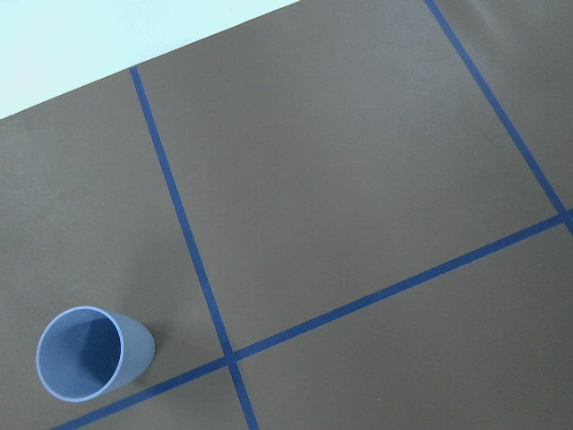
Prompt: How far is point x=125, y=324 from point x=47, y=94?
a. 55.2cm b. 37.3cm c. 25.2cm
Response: b. 37.3cm

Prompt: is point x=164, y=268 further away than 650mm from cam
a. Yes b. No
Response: b. No

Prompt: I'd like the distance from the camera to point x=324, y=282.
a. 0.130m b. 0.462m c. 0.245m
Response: b. 0.462m

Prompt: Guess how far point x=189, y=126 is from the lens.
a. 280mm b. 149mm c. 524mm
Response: c. 524mm

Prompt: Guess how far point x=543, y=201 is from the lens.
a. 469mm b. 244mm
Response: a. 469mm

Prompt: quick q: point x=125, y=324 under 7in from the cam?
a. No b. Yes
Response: a. No

